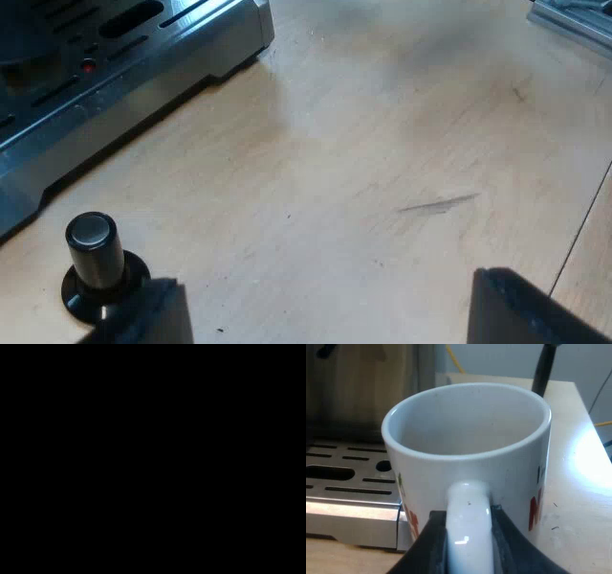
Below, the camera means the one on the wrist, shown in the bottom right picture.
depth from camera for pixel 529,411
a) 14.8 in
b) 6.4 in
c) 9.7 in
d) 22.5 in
b
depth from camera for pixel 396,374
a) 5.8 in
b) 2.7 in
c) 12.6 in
c
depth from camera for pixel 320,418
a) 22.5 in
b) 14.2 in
b
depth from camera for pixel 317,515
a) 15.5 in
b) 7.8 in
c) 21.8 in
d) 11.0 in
d
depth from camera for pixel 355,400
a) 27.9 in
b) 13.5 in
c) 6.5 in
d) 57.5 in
b
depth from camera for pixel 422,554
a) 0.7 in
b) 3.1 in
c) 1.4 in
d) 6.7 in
b
